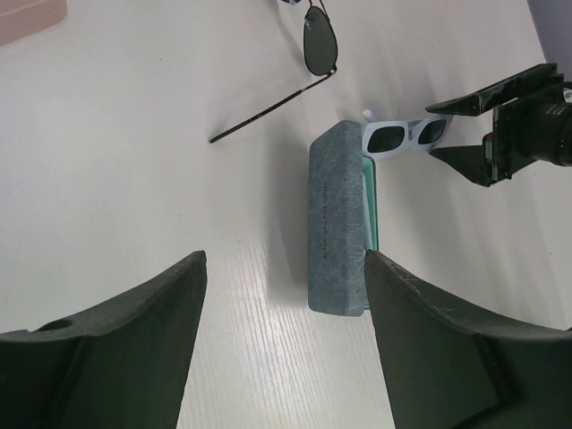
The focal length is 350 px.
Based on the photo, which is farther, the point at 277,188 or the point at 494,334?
the point at 277,188

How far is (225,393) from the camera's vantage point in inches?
11.30

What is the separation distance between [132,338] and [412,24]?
20.86 inches

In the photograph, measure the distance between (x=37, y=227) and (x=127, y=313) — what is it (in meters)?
0.222

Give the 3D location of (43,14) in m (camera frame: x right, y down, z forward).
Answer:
(-0.183, -0.151, 0.266)

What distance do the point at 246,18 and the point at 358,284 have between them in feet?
0.954

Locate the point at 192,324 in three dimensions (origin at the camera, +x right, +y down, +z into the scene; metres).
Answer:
(-0.034, 0.041, 0.129)

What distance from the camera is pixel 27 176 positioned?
10.09 inches

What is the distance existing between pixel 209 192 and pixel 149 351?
0.232 metres

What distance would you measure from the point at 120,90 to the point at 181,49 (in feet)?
0.233

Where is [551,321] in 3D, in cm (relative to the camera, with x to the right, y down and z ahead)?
(37.7, 15.1, 48.6)

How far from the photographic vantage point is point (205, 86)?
330 millimetres

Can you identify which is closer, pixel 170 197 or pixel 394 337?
pixel 394 337

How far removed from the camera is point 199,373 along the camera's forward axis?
0.282 metres

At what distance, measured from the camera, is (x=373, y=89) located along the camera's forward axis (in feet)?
1.385

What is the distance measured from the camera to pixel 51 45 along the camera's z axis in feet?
0.917

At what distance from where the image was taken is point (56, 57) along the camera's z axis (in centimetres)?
27.9

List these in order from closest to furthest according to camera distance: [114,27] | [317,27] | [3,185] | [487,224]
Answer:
[3,185]
[114,27]
[317,27]
[487,224]

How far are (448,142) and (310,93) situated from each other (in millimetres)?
211

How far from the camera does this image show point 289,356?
0.317 m

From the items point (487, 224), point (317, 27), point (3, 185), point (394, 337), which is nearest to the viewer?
point (394, 337)

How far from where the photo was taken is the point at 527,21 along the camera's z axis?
1.996 ft

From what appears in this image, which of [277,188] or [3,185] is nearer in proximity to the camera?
[3,185]
